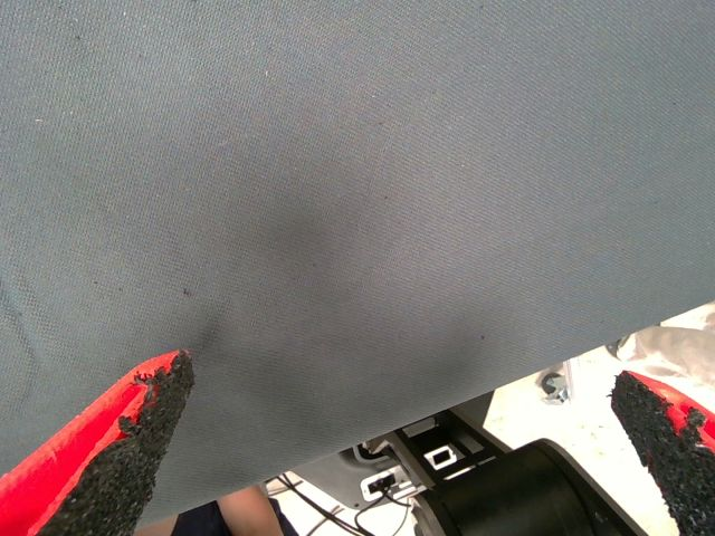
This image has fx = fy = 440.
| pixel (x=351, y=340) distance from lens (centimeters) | 15.7 |
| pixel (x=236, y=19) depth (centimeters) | 11.8 |
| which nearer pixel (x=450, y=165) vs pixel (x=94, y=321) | pixel (x=94, y=321) |
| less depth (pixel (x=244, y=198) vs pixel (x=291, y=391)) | pixel (x=244, y=198) |
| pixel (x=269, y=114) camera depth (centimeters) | 12.8 |
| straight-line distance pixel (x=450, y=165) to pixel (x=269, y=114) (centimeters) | 6.3 |
